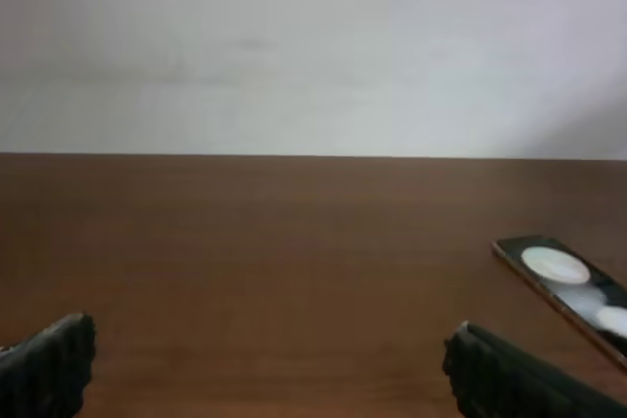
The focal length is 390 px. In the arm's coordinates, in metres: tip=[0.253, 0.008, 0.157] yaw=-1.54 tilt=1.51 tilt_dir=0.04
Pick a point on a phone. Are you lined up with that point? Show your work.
Phone: pixel (613, 316)
Where the gripper would land if lowered straight down: below the image
Error right in the image ≈ 0.275 m
Error up in the image ≈ 0.165 m
Image right, in the arm's axes = (cos(yaw), sin(yaw)) = (cos(-1.54), sin(-1.54)) = (0.031, -1.000)
Image up, in the arm's axes = (-sin(yaw), cos(yaw)) = (1.000, 0.031)
Move = error right × image right + error up × image up = 0.275 × (0.031, -1.000) + 0.165 × (1.000, 0.031) = (0.174, -0.270) m
New position = tip + move = (0.253, 0.008) + (0.174, -0.270) = (0.427, -0.262) m
Length of the move = √(0.174² + (-0.270)²) = 0.321 m
Lined up (within 0.02 m)? 0.321 ≥ 0.02, so no
